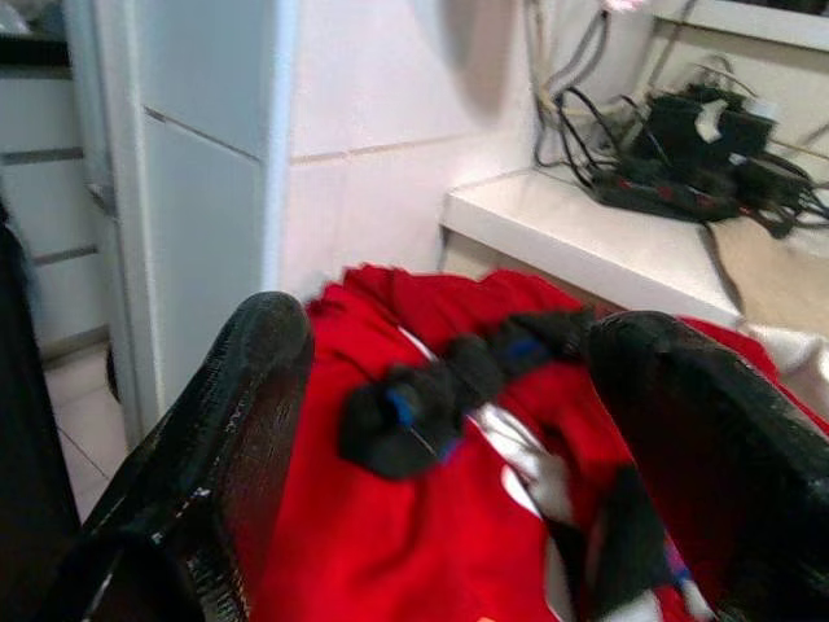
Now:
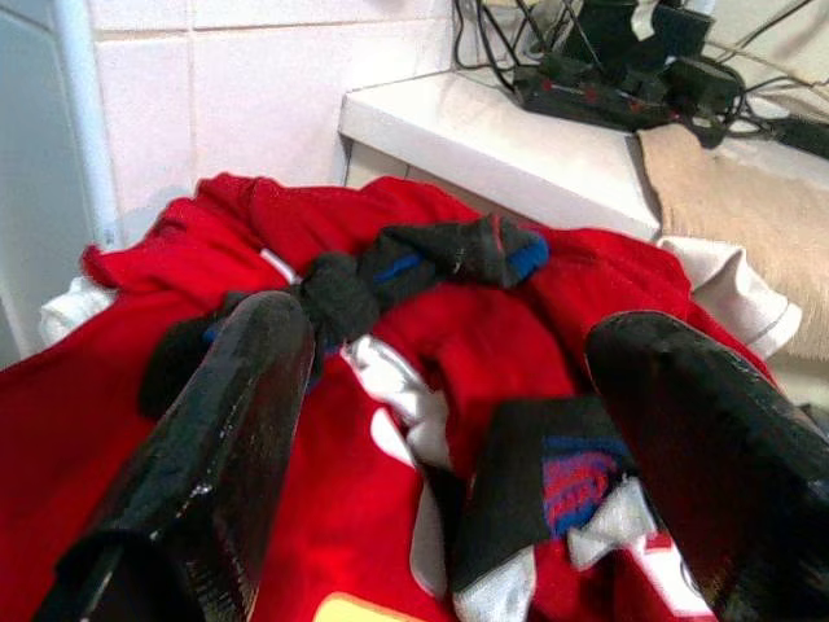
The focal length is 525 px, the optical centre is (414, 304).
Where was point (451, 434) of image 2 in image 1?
[572, 491]
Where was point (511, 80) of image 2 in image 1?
[588, 179]
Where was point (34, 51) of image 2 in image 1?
[239, 173]
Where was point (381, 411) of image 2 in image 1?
[507, 468]
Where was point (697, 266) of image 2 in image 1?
[781, 352]
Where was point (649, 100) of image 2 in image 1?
[718, 196]
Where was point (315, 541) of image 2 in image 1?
[471, 571]
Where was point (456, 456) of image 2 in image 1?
[577, 511]
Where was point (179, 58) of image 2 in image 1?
[337, 174]
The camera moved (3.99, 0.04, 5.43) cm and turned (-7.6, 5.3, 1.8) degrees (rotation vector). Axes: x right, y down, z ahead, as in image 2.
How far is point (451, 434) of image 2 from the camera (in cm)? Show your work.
Match in image 1: (572, 491)
Lens distortion: small
With the camera's turn undone = (572, 491) rotated by (7.6, -5.3, -1.8) degrees = (520, 408)
Parallax in x = 520 - 451 = 69 px
Pixels from centre = 520 - 414 = 106 px
Depth = (focal length * move right - pixels from centre * move ahead) / parallax = (525 * 3.99 - 106 * 5.43) / 69 = (2094.75 - 575.58) / 69 = 1519.17 / 69 = 22.0 cm
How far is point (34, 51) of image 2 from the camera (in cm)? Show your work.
Match in image 1: (239, 173)
Lens distortion: small
With the camera's turn undone = (239, 173) rotated by (7.6, -5.3, -1.8) degrees = (168, 96)
Parallax in x = 168 - 34 = 134 px
Pixels from centre = 168 - 414 = -246 px
Depth = (focal length * move right - pixels from centre * move ahead) / parallax = (525 * 3.99 - (-246) * 5.43) / 134 = (2094.75 - (-1335.78)) / 134 = 3430.53 / 134 = 25.6 cm
